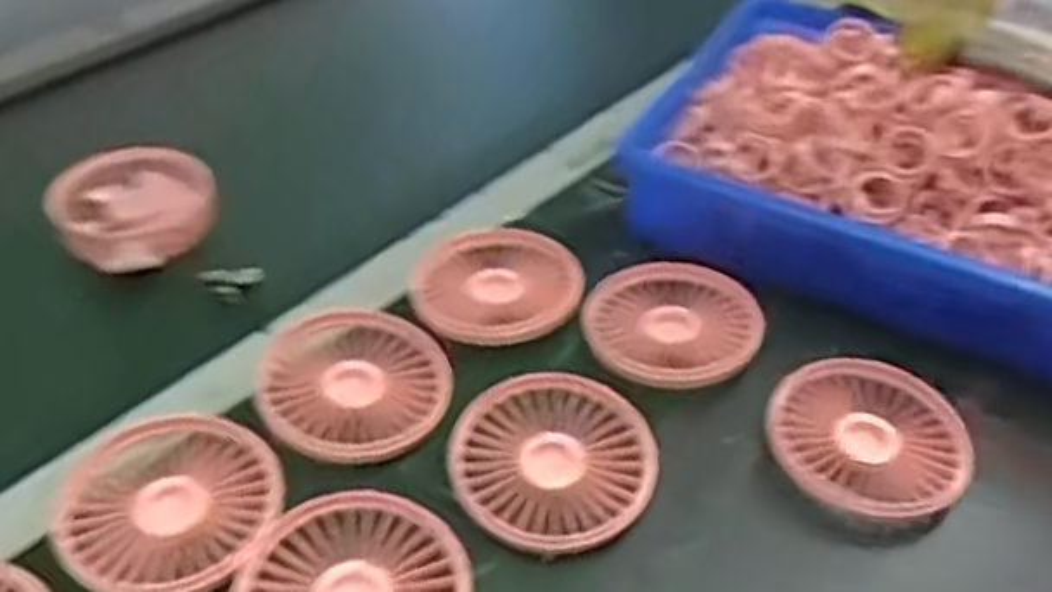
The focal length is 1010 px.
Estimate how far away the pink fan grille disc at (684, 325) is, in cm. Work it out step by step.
Endpoints: (581, 325), (766, 325)
Real size ≈ 9.5 cm
Size in the image = 766 − 581 = 185 px
Distance = focal length × real size / size in the image = 1010 × 9.5 / 185 = 51.9 cm
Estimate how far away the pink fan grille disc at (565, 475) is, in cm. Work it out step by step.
Endpoints: (445, 463), (658, 463)
Real size ≈ 9.5 cm
Size in the image = 658 − 445 = 213 px
Distance = focal length × real size / size in the image = 1010 × 9.5 / 213 = 45.0 cm
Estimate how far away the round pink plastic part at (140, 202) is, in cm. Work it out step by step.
Endpoints: (43, 209), (217, 209)
Real size ≈ 10.3 cm
Size in the image = 217 − 43 = 174 px
Distance = focal length × real size / size in the image = 1010 × 10.3 / 174 = 59.8 cm
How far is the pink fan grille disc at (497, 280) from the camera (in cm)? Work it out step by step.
Endpoints: (408, 286), (585, 286)
Real size ≈ 9.3 cm
Size in the image = 585 − 408 = 177 px
Distance = focal length × real size / size in the image = 1010 × 9.3 / 177 = 53.1 cm
